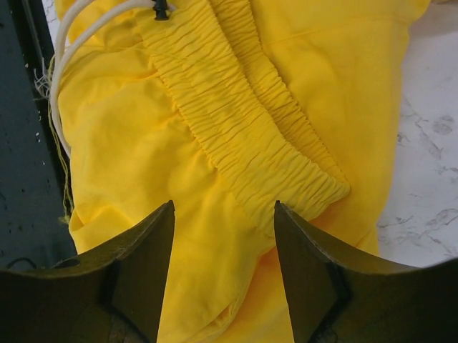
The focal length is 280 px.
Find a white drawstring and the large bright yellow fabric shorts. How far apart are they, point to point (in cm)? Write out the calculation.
White drawstring: at (62, 57), depth ~ 17.0 cm
Large bright yellow fabric shorts: at (202, 108), depth ~ 17.3 cm
Difference in the image plane ~ 9.2 cm
Depth difference = 17.3 - 17.0 = 0.3 cm
Distance = sqrt(difference in the image plane**2 + depth difference**2) = sqrt(9.2**2 + 0.3**2) = 9.2 cm
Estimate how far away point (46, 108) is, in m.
0.24
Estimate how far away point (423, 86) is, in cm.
18.7
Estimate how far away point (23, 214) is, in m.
0.26
